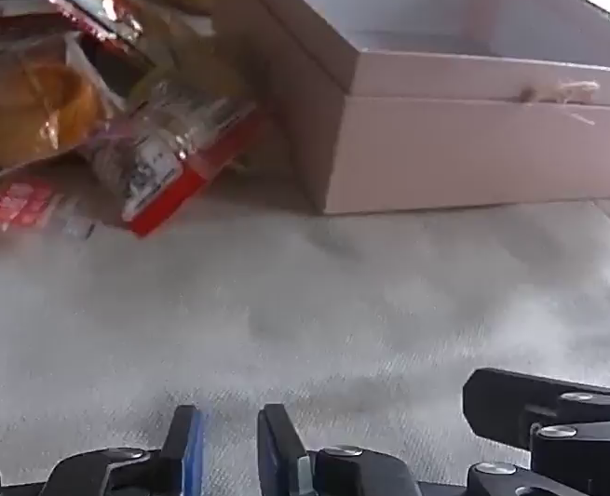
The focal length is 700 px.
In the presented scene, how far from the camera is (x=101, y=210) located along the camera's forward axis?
9.85 inches

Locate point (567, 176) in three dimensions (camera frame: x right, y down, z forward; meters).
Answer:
(0.122, -0.033, 0.307)

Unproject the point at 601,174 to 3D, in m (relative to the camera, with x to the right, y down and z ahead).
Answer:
(0.144, -0.035, 0.315)

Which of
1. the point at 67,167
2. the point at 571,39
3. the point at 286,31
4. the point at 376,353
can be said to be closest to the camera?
the point at 376,353

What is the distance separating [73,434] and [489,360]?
13.4 cm

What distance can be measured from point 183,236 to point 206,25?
23.3 cm

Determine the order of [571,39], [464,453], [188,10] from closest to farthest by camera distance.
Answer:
1. [464,453]
2. [571,39]
3. [188,10]

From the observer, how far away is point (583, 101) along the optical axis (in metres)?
0.282

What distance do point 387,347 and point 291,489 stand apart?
0.123 m

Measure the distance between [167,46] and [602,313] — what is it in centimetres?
23.9

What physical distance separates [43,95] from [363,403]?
0.538 ft

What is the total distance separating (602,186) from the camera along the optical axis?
32.0 centimetres

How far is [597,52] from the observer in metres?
0.369

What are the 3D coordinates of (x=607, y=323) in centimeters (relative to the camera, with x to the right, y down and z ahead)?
(11.8, 2.9, 25.2)

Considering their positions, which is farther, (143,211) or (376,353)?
(143,211)

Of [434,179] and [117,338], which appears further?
[434,179]

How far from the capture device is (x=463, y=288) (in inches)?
9.99

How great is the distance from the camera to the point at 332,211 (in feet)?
0.895

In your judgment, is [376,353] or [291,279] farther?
[291,279]

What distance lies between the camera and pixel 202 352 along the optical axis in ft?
0.669

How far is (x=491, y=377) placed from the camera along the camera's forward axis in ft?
0.607

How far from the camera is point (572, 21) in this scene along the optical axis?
38.4cm

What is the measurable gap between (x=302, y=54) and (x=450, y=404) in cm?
15.2
